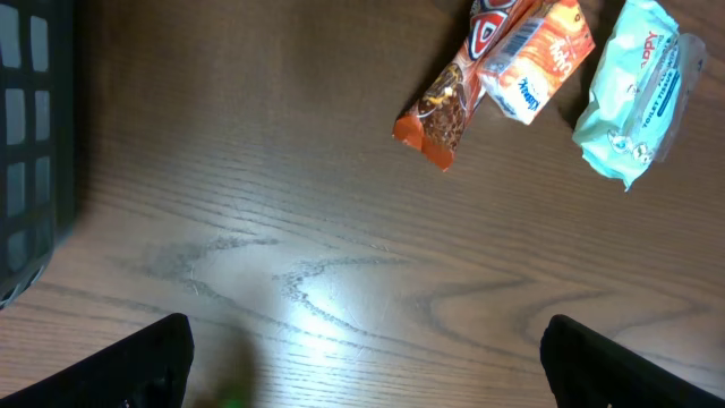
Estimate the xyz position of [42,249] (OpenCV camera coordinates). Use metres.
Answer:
(-0.199, 0.028, 0.224)

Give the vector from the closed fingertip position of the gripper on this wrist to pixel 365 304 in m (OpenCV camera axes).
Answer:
(0.001, 0.050, 0.213)

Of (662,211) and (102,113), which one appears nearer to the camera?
(102,113)

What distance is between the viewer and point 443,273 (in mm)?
312

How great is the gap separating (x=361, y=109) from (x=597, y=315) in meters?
0.295

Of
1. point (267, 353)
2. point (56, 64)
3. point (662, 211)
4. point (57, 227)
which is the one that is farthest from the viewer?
point (662, 211)

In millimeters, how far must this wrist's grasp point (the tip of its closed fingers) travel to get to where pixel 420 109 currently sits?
187

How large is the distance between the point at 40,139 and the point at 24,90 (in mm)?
30

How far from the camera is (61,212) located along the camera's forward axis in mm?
242

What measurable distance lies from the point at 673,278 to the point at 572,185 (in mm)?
154

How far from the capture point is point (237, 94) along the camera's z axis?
25.4cm

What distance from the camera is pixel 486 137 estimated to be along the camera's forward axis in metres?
0.289

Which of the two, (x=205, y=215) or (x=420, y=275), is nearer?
(x=205, y=215)

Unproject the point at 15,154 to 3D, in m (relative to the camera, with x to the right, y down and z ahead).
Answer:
(-0.182, -0.026, 0.189)

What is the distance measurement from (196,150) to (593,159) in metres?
0.288

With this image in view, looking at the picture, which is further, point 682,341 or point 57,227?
point 682,341

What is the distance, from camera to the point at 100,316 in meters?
0.278

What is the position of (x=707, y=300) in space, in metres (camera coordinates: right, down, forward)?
(0.341, 0.096, 0.363)

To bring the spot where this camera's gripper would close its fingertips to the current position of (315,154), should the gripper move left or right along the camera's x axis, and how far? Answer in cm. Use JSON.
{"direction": "left", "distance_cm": 3.6}

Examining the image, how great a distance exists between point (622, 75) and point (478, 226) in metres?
0.147

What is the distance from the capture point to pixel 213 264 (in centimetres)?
28.1

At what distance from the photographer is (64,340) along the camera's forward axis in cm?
27.8

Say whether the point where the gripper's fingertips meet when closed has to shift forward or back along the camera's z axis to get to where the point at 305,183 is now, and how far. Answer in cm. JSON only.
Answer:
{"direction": "forward", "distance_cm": 18.1}

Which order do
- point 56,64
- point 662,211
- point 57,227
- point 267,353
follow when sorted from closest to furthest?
1. point 56,64
2. point 57,227
3. point 267,353
4. point 662,211

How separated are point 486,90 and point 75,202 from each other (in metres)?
0.296

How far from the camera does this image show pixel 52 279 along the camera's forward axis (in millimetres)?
266

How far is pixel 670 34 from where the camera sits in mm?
252
